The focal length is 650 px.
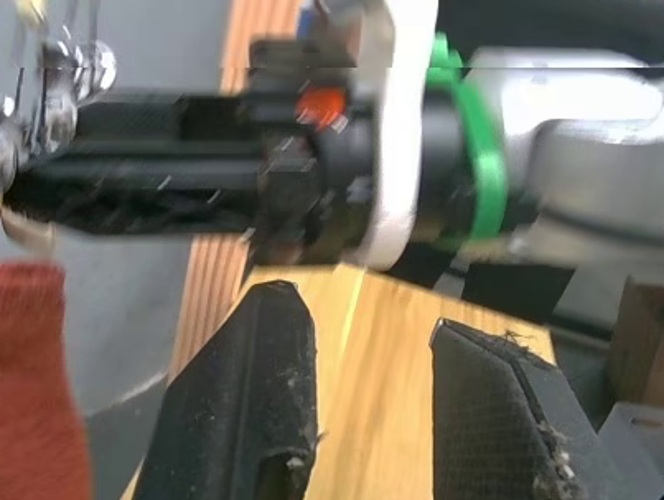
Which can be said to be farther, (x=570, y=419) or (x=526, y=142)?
(x=526, y=142)

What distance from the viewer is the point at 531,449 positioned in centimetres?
6.8

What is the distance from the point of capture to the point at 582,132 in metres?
0.179

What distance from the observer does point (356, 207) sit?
17.4 centimetres

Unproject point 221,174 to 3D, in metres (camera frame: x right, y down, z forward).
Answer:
(-0.028, -0.019, 0.164)

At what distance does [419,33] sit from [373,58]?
0.013 meters

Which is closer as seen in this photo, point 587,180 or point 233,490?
point 233,490

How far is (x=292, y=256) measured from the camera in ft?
0.593

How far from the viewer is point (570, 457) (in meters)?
0.065

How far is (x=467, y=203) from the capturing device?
0.596 ft

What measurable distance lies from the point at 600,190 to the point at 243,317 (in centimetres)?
13.7

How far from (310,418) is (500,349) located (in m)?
0.029

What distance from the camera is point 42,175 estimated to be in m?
0.150

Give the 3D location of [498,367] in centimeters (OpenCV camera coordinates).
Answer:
(2.1, 1.5, 8.0)

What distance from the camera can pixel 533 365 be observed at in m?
0.079

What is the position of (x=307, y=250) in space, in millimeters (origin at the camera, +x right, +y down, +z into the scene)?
(-7, 0, 179)

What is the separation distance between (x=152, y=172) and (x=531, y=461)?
4.67 inches

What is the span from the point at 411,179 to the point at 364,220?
16mm

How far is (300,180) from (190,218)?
1.17 inches

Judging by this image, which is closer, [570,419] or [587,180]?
[570,419]

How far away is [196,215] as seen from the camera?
0.165 meters
